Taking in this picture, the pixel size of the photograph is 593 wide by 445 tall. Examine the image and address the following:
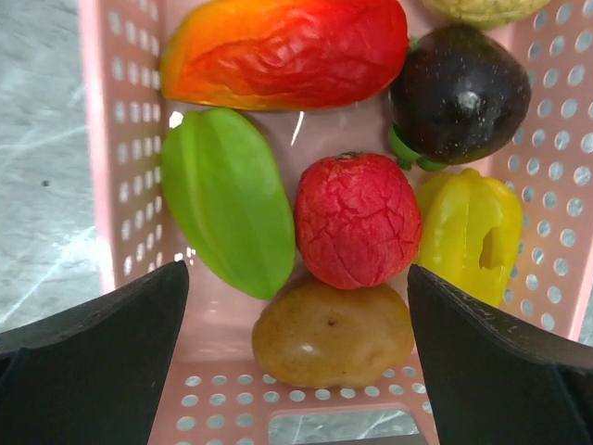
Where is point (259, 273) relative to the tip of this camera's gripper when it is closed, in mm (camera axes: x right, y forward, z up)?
(-18, 50, -7)

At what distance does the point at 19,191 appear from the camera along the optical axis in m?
0.218

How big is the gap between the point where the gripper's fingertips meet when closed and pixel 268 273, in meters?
0.053

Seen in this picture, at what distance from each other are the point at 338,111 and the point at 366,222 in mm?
77

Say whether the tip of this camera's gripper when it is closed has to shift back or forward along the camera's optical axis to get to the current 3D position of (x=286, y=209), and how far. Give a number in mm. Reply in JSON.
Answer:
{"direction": "forward", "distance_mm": 43}

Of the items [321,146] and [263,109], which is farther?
[321,146]

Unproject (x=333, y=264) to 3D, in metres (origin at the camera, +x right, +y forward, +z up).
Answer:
(0.017, 0.187, -0.020)

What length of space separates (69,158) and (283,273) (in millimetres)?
129

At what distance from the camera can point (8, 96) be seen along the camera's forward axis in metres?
0.206

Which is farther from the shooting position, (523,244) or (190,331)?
(190,331)

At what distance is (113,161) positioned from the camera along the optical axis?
143mm

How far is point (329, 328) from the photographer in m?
0.202

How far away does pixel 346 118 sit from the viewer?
0.734 feet

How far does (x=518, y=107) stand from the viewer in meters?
0.175

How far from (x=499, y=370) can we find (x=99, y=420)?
8.6cm

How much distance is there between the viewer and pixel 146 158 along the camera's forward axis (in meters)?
0.181

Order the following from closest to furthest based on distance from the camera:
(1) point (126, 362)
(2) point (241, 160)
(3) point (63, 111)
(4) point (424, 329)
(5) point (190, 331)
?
(1) point (126, 362), (4) point (424, 329), (2) point (241, 160), (3) point (63, 111), (5) point (190, 331)

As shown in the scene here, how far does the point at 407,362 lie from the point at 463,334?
0.597 feet

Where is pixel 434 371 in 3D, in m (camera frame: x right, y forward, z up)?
(0.040, 0.114, -0.043)

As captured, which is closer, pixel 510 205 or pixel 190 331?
pixel 510 205

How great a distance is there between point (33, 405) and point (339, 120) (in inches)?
7.51

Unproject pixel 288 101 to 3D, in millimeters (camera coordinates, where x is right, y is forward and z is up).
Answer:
(-3, 179, 54)

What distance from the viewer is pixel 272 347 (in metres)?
0.208

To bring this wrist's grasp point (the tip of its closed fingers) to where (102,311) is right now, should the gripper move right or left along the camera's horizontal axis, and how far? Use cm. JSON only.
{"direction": "left", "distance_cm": 4.7}

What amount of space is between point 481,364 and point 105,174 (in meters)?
0.129

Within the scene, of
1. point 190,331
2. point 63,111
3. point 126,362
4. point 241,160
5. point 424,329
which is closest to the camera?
point 126,362

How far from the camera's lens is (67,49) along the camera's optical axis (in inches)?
7.99
